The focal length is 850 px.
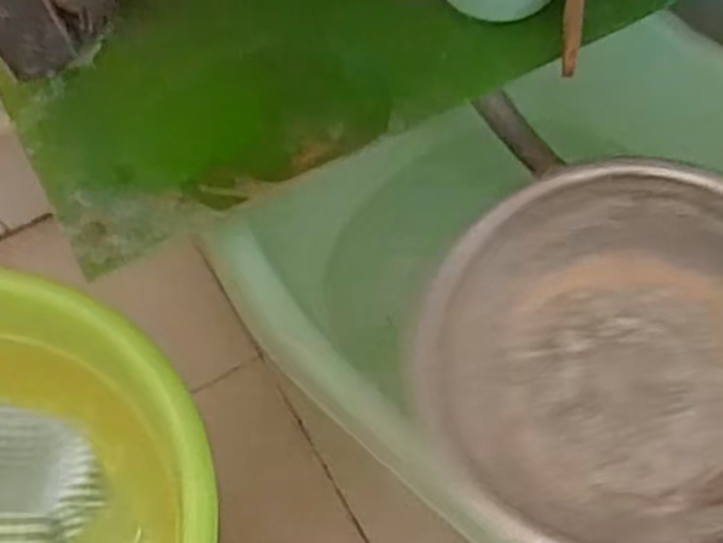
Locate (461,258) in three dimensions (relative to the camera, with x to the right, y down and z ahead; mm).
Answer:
(67, -9, 562)

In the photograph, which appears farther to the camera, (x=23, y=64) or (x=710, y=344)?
(x=710, y=344)

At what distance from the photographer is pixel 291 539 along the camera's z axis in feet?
2.608

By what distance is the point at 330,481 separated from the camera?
82.6cm

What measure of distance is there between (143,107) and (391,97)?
0.178 metres

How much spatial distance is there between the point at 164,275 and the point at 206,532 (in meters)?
0.510

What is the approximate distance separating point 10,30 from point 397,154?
581mm

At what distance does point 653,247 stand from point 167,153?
0.347m

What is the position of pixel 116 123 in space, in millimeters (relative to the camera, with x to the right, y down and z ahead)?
(-172, -105, 623)

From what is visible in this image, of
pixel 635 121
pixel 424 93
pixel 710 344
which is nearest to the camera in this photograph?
pixel 710 344

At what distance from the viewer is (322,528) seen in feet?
2.622

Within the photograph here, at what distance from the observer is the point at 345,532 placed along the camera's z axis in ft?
2.612

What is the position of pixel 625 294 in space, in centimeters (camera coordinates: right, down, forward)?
(19.3, 1.7, 60.5)

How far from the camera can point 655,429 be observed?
0.548m

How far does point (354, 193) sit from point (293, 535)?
0.333 meters

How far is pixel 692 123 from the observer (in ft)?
2.555

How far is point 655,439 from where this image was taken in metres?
0.544

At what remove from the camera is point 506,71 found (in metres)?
0.627

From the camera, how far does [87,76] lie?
64.9 cm

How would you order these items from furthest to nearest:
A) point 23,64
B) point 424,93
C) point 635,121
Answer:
1. point 635,121
2. point 424,93
3. point 23,64

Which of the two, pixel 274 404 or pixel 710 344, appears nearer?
pixel 710 344

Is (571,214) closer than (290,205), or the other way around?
(571,214)

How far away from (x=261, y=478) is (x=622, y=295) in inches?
15.82
